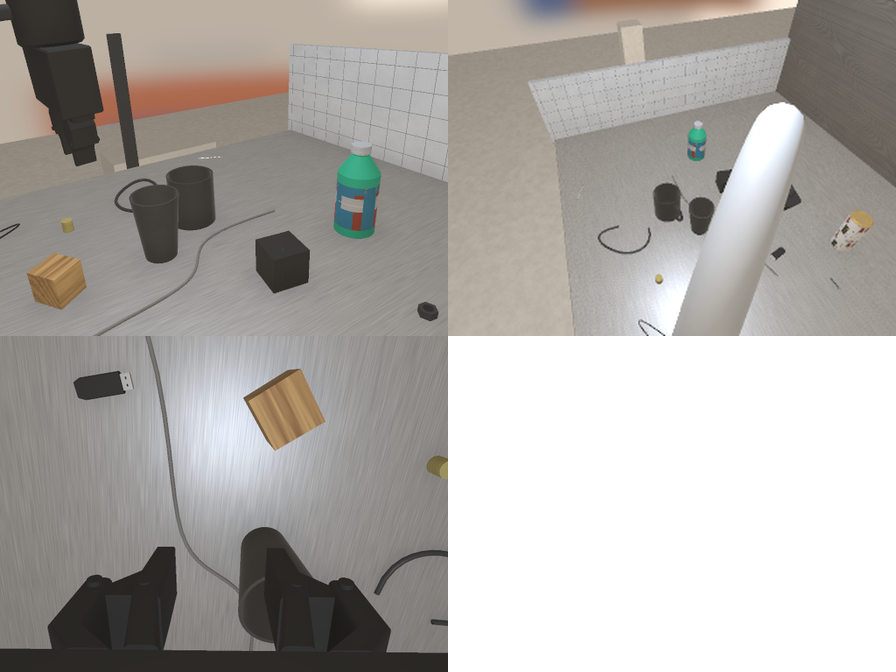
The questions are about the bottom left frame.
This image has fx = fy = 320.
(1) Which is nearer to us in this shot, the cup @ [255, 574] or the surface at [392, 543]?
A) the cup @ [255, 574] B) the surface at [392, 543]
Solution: A
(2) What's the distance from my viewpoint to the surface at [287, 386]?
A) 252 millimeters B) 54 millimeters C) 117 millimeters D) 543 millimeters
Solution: A
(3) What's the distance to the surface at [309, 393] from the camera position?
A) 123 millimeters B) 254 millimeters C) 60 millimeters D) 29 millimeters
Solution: B
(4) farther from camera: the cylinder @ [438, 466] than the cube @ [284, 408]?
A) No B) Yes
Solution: B
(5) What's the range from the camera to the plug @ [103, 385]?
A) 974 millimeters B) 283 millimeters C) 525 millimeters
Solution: B
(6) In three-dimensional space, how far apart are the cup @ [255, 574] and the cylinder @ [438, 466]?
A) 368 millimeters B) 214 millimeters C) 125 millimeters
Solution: B
